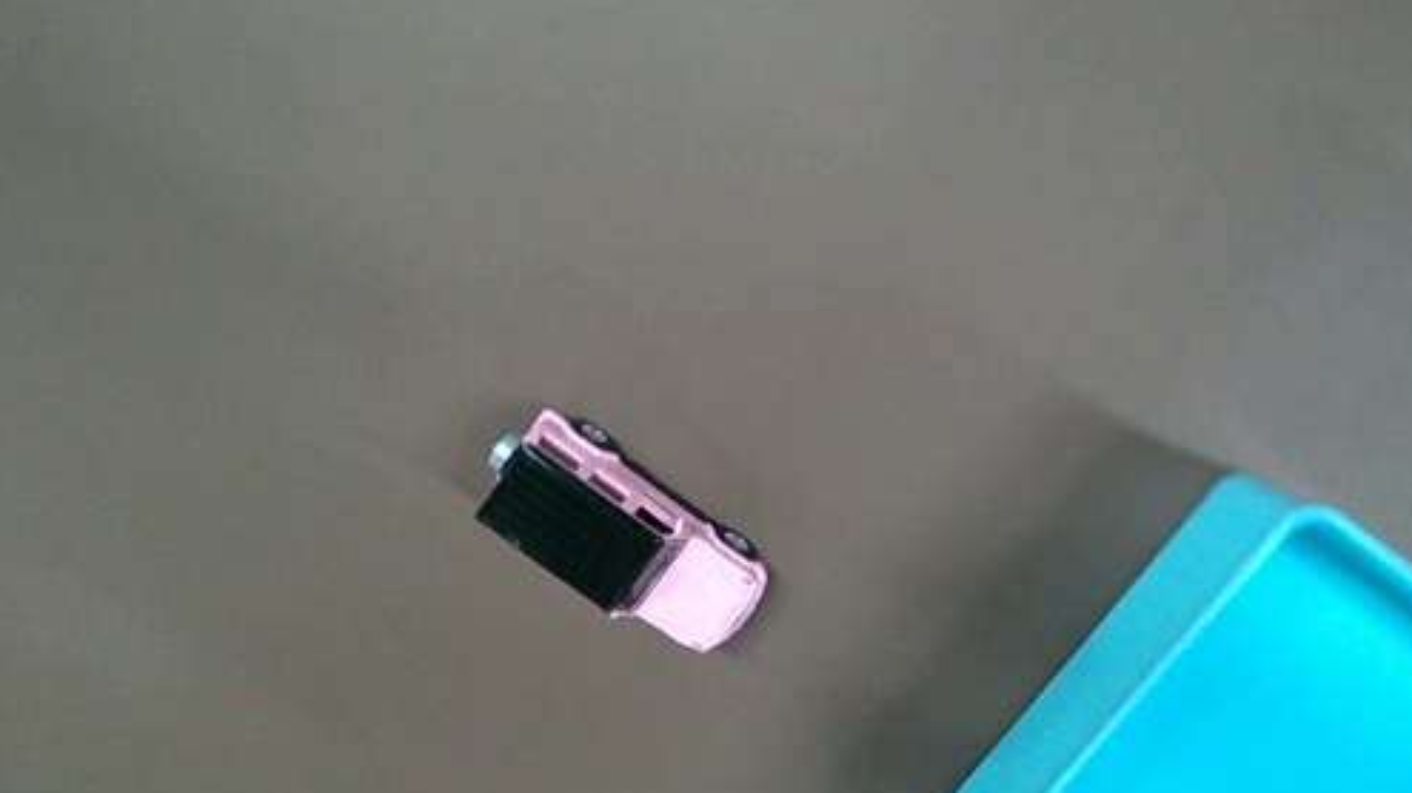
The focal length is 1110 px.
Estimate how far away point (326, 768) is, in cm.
55.9
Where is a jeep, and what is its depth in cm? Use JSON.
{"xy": [620, 546], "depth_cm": 46.2}
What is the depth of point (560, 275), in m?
0.485
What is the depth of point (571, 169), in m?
0.473
